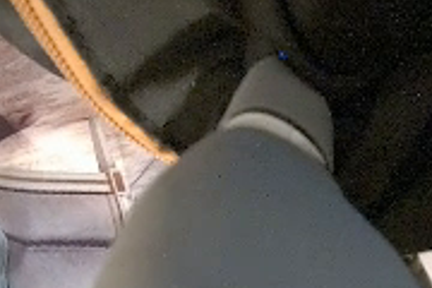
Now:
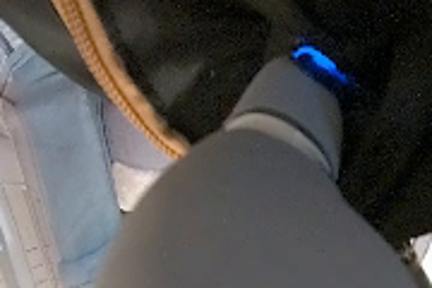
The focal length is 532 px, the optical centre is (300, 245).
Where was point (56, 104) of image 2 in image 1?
out of view
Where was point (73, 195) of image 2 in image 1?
out of view
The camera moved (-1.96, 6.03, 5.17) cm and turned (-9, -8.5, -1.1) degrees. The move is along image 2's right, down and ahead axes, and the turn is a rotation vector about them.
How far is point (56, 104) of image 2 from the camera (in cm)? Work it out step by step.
Same point in image 1: out of view, so can't triangulate
Depth ≈ 68.5 cm
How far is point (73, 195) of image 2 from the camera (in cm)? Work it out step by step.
Same point in image 1: out of view, so can't triangulate
Depth ≈ 72.3 cm
